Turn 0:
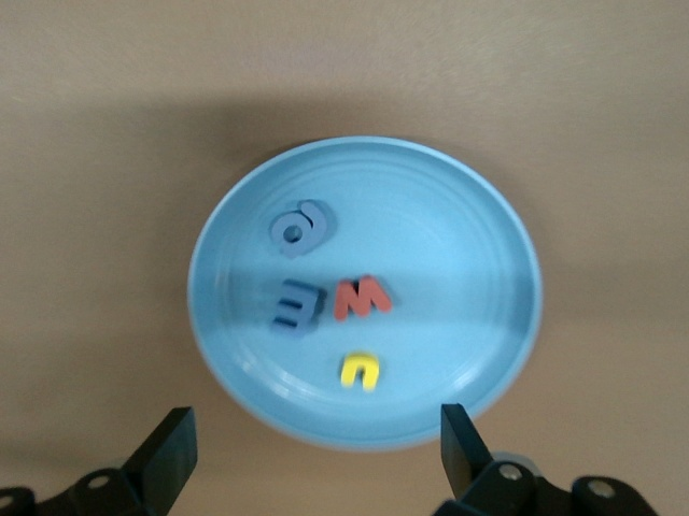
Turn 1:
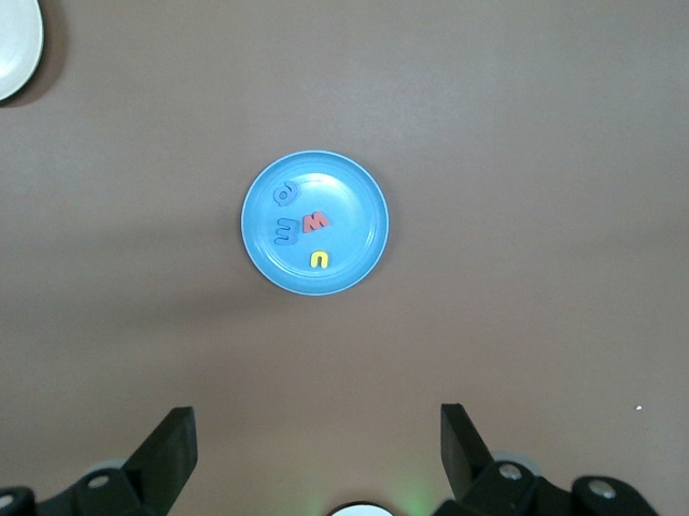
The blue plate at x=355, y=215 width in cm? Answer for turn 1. 19.8 centimetres.
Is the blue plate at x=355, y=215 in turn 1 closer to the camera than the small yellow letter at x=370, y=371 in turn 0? No.
